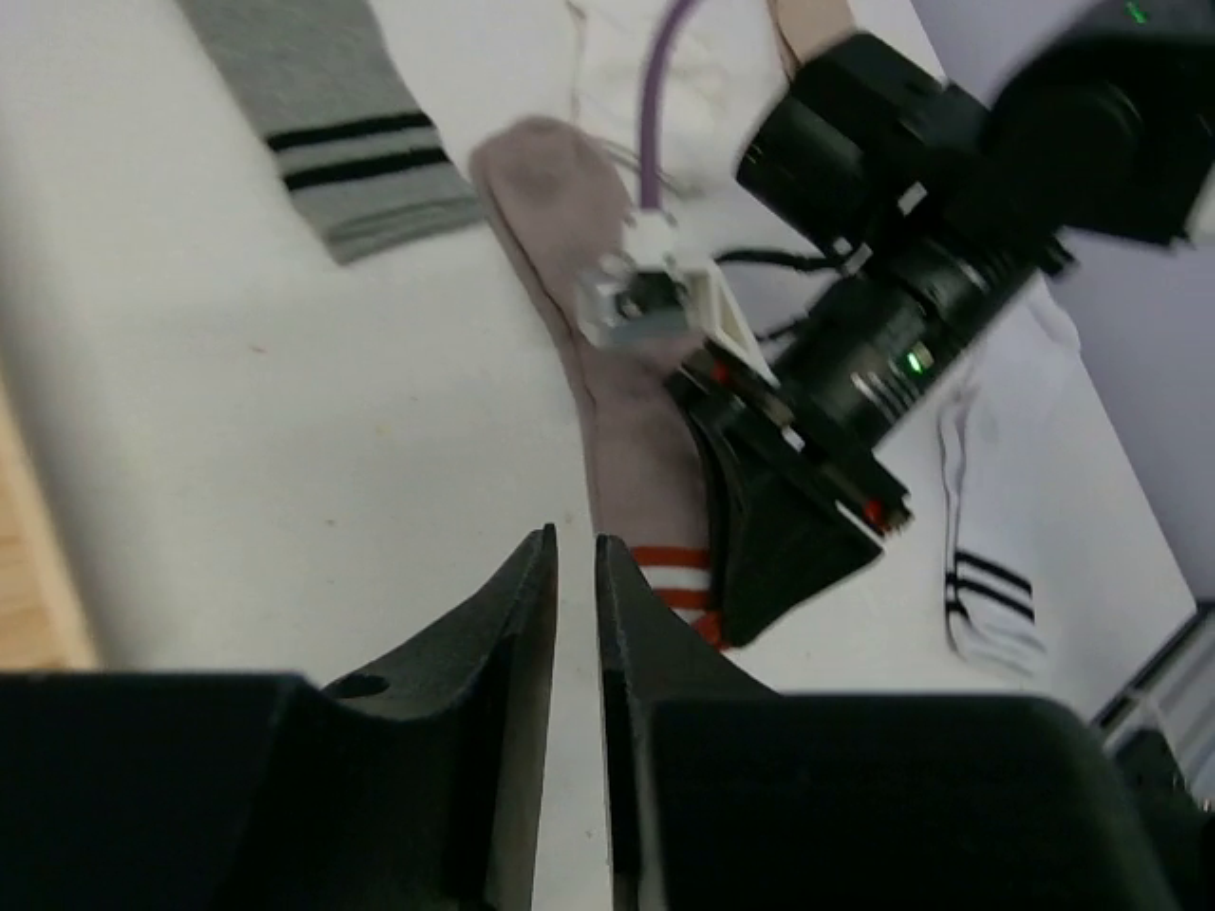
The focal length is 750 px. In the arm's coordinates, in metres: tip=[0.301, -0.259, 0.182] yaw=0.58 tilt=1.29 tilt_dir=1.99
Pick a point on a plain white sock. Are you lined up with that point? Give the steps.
Plain white sock: pixel (724, 84)
Where the gripper would land if lowered vertically: (379, 641)
Gap right in the image ≈ 0.166 m
Gap up in the image ≈ 0.355 m
Image right, in the arm's axes = (cos(yaw), sin(yaw)) = (cos(0.58), sin(0.58)) = (0.836, 0.548)
Image up, in the arm's axes = (-sin(yaw), cos(yaw)) = (-0.548, 0.836)
Move = gap right * image right + gap up * image up = 0.166 * (0.836, 0.548) + 0.355 * (-0.548, 0.836) = (-0.056, 0.388) m
Goal = tip + move = (0.301, -0.259) + (-0.056, 0.388) = (0.245, 0.129) m
Distance to move = sqrt((-0.056)^2 + 0.388^2) = 0.392 m
Lined up (within 0.02 m)? 0.392 >= 0.02, so no
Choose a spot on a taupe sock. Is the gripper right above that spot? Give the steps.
Taupe sock: pixel (555, 198)
Where the gripper would land if lowered vertically: (379, 641)
Gap right in the image ≈ 0.058 m
Gap up in the image ≈ 0.225 m
Image right, in the arm's axes = (cos(yaw), sin(yaw)) = (cos(0.58), sin(0.58)) = (0.836, 0.548)
Image up, in the arm's axes = (-sin(yaw), cos(yaw)) = (-0.548, 0.836)
Move = gap right * image right + gap up * image up = 0.058 * (0.836, 0.548) + 0.225 * (-0.548, 0.836) = (-0.075, 0.220) m
Goal = tip + move = (0.301, -0.259) + (-0.075, 0.220) = (0.226, -0.039) m
Distance to move = sqrt((-0.075)^2 + 0.220^2) = 0.232 m
Lined up (within 0.02 m)? 0.232 >= 0.02, so no
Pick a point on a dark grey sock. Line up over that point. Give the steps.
Dark grey sock: pixel (310, 74)
Where the gripper would land if lowered vertically: (379, 641)
Gap right in the image ≈ -0.065 m
Gap up in the image ≈ 0.241 m
Image right, in the arm's axes = (cos(yaw), sin(yaw)) = (cos(0.58), sin(0.58)) = (0.836, 0.548)
Image up, in the arm's axes = (-sin(yaw), cos(yaw)) = (-0.548, 0.836)
Move = gap right * image right + gap up * image up = -0.065 * (0.836, 0.548) + 0.241 * (-0.548, 0.836) = (-0.186, 0.166) m
Goal = tip + move = (0.301, -0.259) + (-0.186, 0.166) = (0.115, -0.093) m
Distance to move = sqrt((-0.186)^2 + 0.166^2) = 0.249 m
Lined up already (within 0.02 m)? 0.249 >= 0.02, so no
